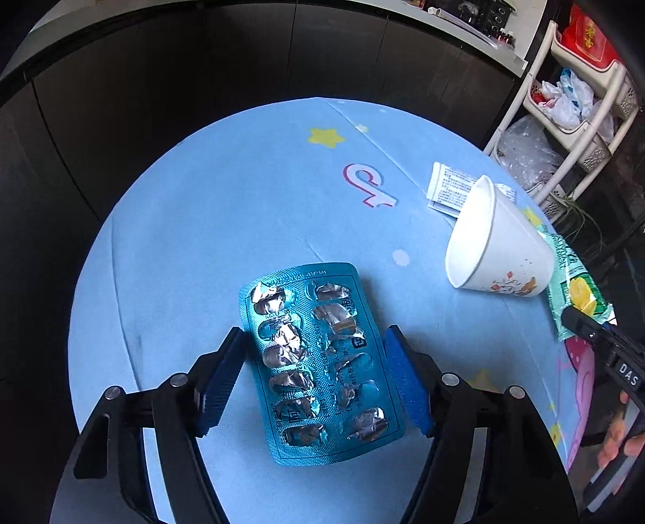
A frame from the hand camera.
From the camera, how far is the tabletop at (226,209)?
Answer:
The depth is 16.5 centimeters.
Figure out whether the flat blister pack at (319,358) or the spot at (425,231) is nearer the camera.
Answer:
The flat blister pack at (319,358) is nearer.
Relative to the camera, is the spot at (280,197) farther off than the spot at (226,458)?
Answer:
yes
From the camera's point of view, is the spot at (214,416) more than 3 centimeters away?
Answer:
yes
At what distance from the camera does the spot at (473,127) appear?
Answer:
Roughly 82.9 centimeters from the viewpoint.
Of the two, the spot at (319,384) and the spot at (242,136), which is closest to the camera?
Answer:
It's the spot at (319,384).
